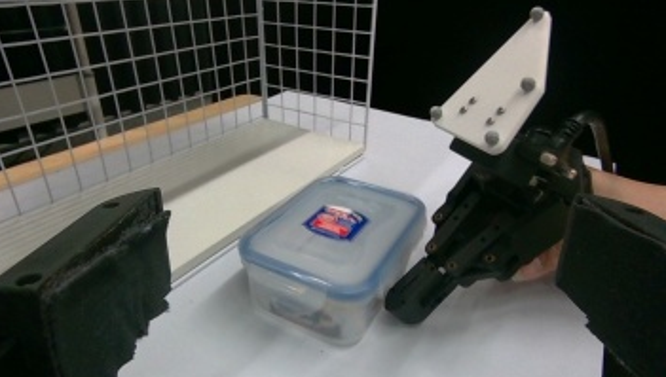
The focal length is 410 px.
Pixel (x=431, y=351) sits 250 millimetres from the camera.
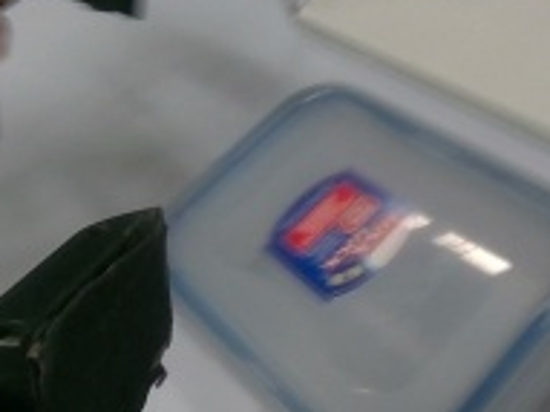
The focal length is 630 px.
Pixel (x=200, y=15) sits 380 millimetres from the camera.
